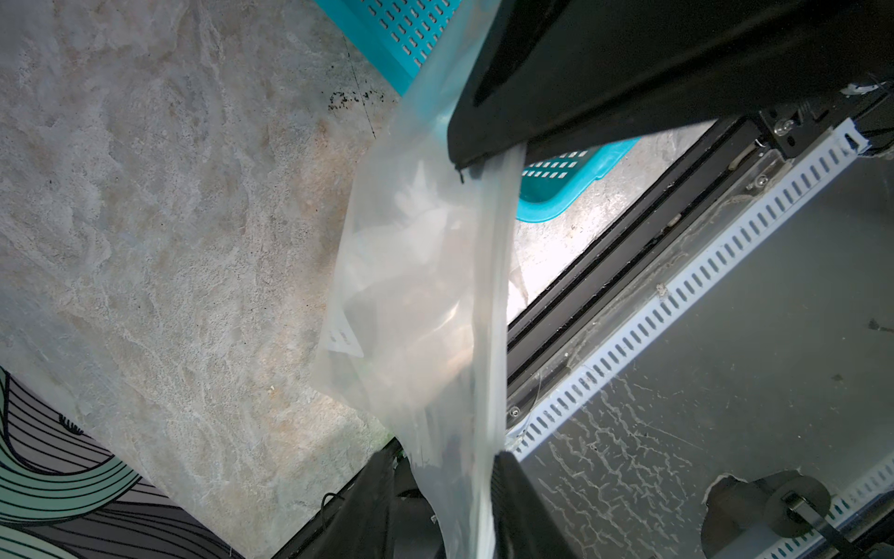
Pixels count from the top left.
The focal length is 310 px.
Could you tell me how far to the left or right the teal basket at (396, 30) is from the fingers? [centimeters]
left by 4.4
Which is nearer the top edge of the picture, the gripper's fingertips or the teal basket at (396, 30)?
the teal basket at (396, 30)
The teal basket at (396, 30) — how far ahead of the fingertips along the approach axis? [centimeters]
31.3
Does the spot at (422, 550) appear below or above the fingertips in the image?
below
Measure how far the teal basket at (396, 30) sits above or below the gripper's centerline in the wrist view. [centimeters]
up by 15.8
